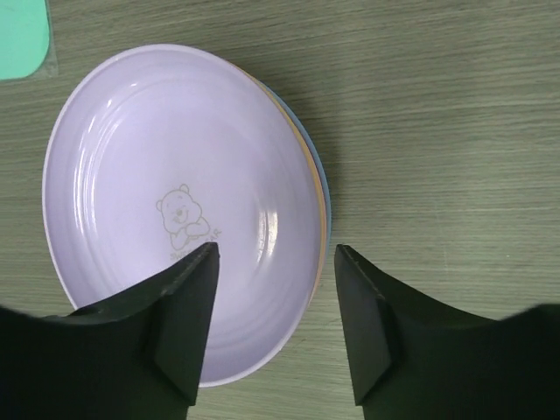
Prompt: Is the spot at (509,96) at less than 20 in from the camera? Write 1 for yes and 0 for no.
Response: 1

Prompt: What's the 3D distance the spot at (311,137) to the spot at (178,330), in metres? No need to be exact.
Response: 0.17 m.

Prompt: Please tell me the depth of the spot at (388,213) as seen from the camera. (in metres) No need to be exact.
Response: 0.23 m.

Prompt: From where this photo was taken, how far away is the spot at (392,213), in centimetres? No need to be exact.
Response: 23 cm.

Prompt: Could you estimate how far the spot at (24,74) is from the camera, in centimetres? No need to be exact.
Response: 28 cm.

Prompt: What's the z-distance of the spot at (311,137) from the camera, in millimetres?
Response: 231 mm.

